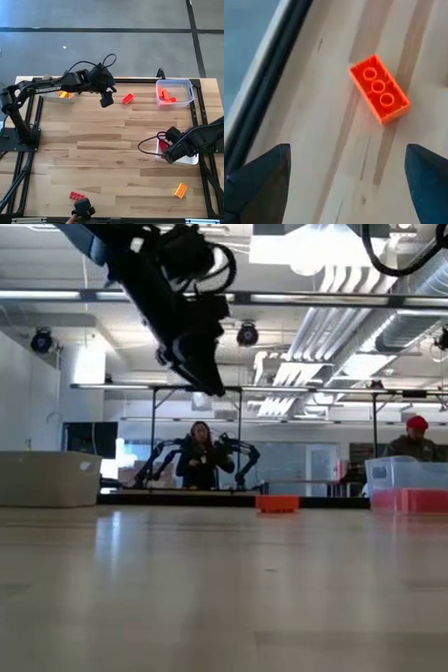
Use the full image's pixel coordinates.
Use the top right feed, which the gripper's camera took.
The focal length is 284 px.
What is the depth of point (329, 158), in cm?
28.7
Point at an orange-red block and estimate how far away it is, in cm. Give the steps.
Pixel: (379, 90)
Opposite edges: (362, 60), (397, 117)
Span in pixels = sqrt((397 - 362)^2 + (117 - 60)^2) = 67 px
Real span ≈ 6.8 cm
Distance from the camera = focal length * real span / span in pixels = 284 * 6.8 / 67 = 28.8 cm
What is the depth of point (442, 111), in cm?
27.7
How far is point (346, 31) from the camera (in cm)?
33.5
